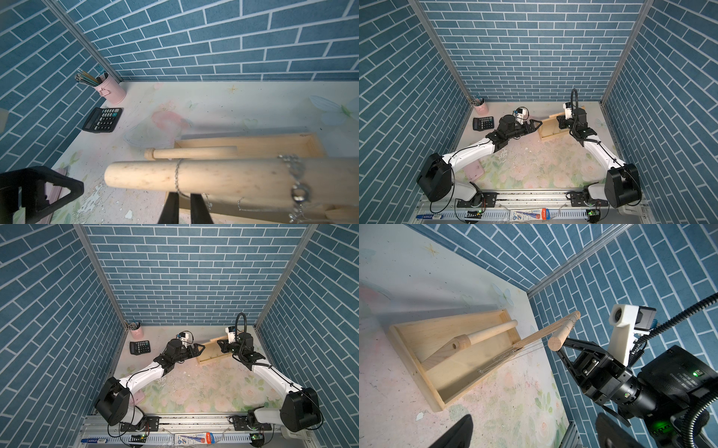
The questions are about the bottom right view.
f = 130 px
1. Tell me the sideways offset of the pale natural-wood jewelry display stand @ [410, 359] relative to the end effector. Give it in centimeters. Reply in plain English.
The side offset from the fingertips to the pale natural-wood jewelry display stand @ [410, 359] works out to 19.9 centimetres to the left.
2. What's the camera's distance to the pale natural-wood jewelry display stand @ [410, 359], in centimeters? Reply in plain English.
The photo places the pale natural-wood jewelry display stand @ [410, 359] at a depth of 20.1 centimetres.
